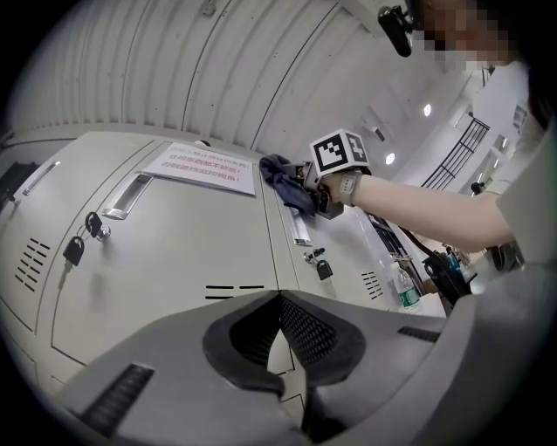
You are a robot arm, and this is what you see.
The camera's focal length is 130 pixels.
Operator: what depth is the spot at pixel (352, 160) at
I need it in meters. Use a full sentence.
Robot: The spot at pixel (352, 160) appears at a camera distance of 0.178 m.
Operator: Which is further off, the spot at pixel (324, 289) or the spot at pixel (369, 125)? Use a full sentence.
Robot: Comparing the spot at pixel (369, 125) and the spot at pixel (324, 289), the more distant object is the spot at pixel (369, 125).
Operator: What distance is there between the spot at pixel (324, 289) and the spot at pixel (369, 125) (meters)? Use a full sentence.
Robot: The distance separating the spot at pixel (324, 289) and the spot at pixel (369, 125) is roughly 5.037 m.
Operator: what is distance between the spot at pixel (313, 132) and the spot at pixel (367, 200)
I need it in meters. Use a full sentence.
Robot: The distance from the spot at pixel (313, 132) to the spot at pixel (367, 200) is 1.403 m.
Operator: For this photo, is the spot at pixel (367, 200) or the spot at pixel (290, 149) closer to the camera? Use a full sentence.
Robot: In this photo, of the spot at pixel (367, 200) and the spot at pixel (290, 149), the one closer to the camera is the spot at pixel (367, 200).
Operator: Tell me if the spot at pixel (177, 190) is farther away than the spot at pixel (313, 132). Reply YES or NO.
Robot: NO
